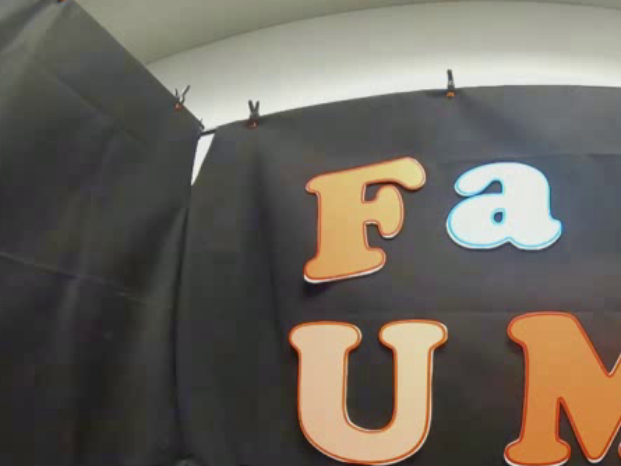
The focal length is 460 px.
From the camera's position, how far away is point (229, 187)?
3.809 ft

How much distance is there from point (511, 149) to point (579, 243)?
0.964 ft

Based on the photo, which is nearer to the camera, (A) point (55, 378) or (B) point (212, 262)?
(A) point (55, 378)

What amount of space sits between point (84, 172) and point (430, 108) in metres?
0.803

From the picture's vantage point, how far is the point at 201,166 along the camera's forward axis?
4.044 feet

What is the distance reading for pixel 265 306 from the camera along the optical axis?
0.966 m

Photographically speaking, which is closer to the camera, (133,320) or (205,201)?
(133,320)

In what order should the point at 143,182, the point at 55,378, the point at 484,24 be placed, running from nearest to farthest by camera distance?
the point at 55,378 → the point at 143,182 → the point at 484,24

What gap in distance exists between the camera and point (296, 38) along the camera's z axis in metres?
2.036

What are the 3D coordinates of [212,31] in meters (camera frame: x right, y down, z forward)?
(-0.614, -1.326, 2.279)

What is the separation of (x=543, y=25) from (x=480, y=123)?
113.7 centimetres

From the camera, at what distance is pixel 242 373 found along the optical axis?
91.5 cm

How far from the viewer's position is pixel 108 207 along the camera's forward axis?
880 mm

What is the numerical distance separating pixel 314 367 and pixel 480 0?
6.710 ft

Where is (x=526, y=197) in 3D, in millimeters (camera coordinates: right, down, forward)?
(422, -97, 820)

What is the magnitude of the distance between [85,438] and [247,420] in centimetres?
36.0

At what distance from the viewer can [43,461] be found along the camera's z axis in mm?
531

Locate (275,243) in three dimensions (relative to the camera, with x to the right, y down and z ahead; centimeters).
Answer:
(-8.1, 2.5, 103.4)

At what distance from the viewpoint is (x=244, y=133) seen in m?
1.247

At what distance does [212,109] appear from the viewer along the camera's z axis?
1679 mm

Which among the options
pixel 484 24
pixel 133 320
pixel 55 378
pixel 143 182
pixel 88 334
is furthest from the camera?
pixel 484 24

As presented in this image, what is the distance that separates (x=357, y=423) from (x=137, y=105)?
0.983 meters

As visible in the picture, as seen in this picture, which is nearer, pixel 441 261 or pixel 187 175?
pixel 441 261
